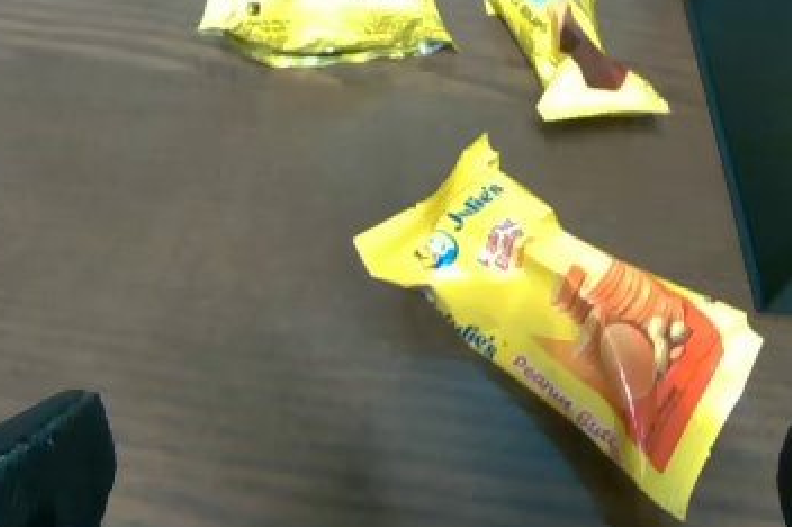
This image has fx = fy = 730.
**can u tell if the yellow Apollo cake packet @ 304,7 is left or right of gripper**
left

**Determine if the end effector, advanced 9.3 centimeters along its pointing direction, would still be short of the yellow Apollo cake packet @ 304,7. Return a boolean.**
true

